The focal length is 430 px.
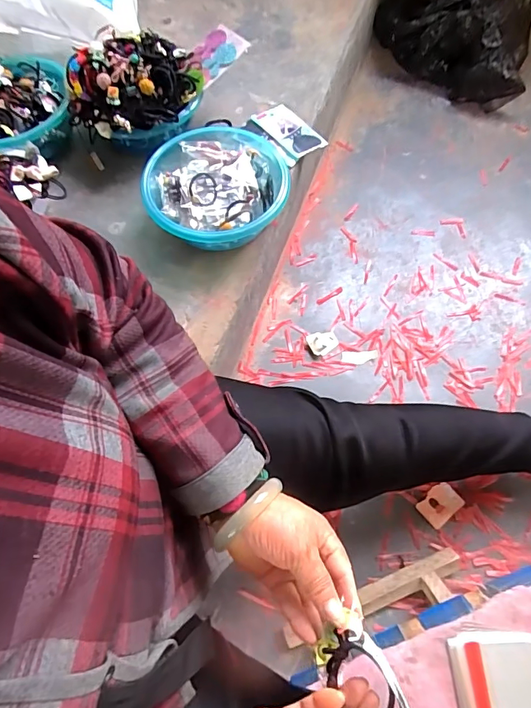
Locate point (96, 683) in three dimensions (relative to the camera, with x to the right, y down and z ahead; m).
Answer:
(-0.085, 0.166, 0.214)

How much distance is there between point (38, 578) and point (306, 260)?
82.1cm

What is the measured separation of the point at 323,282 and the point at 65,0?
70.0 cm

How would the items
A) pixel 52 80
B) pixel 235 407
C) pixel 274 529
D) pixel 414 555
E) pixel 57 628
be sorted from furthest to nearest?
pixel 52 80
pixel 414 555
pixel 235 407
pixel 274 529
pixel 57 628

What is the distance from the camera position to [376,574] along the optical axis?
0.68 m

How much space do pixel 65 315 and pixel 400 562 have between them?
0.67m

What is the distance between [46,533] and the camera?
0.662 feet

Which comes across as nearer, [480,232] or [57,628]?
[57,628]

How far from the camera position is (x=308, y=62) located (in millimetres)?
891

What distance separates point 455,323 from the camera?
34.44 inches

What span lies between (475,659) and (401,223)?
814mm

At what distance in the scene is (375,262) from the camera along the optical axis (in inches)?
36.58

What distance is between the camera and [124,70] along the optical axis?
66.8 centimetres

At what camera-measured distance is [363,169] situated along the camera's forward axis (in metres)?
1.04

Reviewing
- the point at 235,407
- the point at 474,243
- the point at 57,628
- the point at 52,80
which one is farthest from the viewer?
the point at 474,243

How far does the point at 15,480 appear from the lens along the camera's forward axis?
0.19 metres

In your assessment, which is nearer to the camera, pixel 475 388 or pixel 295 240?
pixel 475 388

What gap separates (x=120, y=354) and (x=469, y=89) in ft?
3.87

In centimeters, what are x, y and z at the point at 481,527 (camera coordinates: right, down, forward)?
(35.3, 28.5, 71.8)

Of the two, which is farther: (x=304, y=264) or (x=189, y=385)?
(x=304, y=264)

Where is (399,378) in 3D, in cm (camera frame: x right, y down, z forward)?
(25.2, 4.6, 82.1)

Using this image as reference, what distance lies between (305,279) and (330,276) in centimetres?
5.4

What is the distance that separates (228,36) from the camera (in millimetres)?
741
